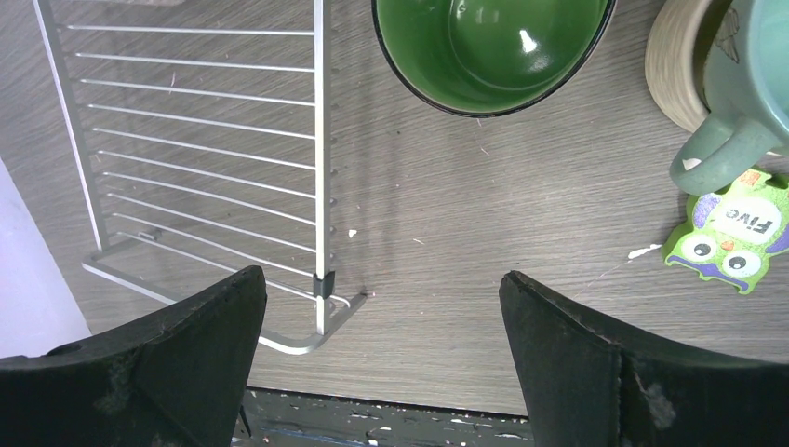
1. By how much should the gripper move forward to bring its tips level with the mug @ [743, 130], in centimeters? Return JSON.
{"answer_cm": 2.4}
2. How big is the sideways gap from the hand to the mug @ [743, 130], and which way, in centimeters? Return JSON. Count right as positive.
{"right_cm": 11.7}
